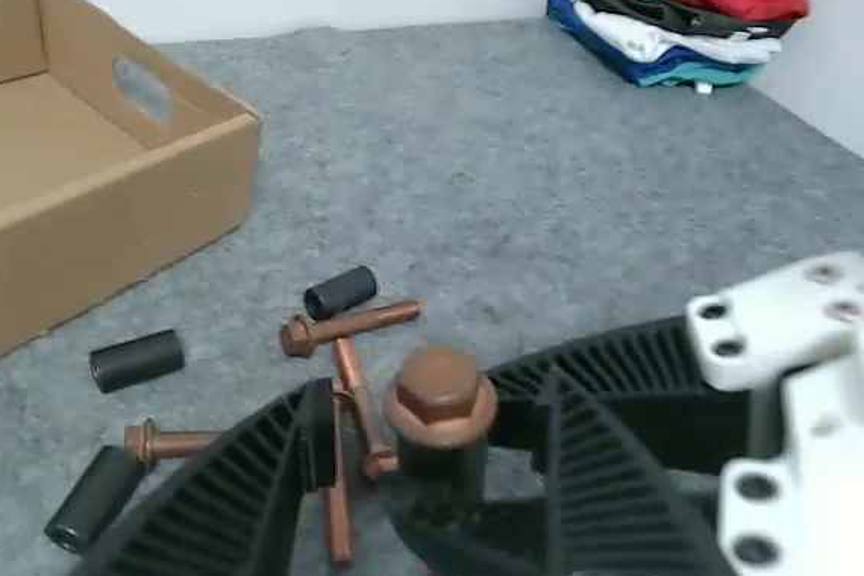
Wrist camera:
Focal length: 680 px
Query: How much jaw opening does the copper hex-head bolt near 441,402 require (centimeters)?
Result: 2.0 centimeters
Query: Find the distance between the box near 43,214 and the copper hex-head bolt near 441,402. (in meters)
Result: 0.190 meters
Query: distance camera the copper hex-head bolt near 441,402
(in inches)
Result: 4.8 inches
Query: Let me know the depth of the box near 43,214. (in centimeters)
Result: 24.9 centimeters
